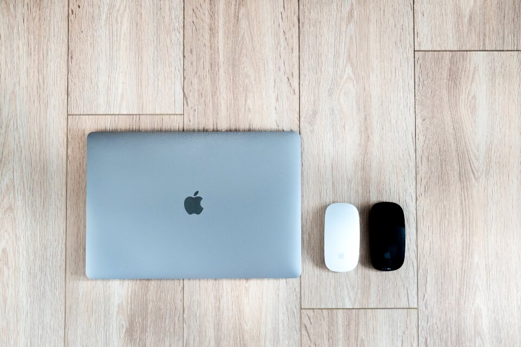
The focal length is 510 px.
- How broad is the black wireless mouse at pixel (387,236)?
- Approximately 2.3 in
- How wide must the gripper open to fit around the white wireless mouse at pixel (341,237)?
- Approximately 2.3 in
- real length of the black wireless mouse at pixel (387,236)?
- Approximately 4.4 in
- The white wireless mouse at pixel (341,237) or the closed silver laptop: which one's larger?
- The closed silver laptop
